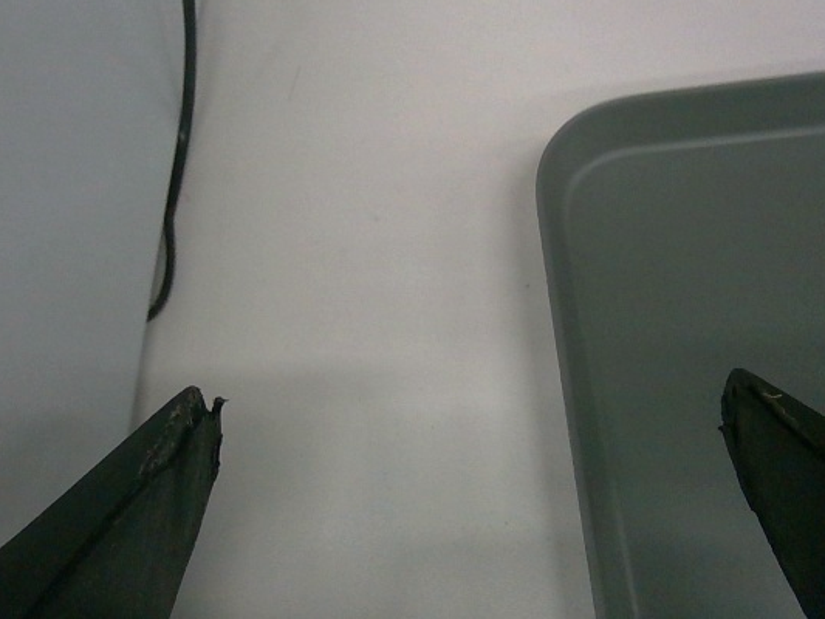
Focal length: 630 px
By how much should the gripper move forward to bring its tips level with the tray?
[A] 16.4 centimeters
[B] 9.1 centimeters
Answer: [B]
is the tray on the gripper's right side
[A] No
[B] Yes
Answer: [B]
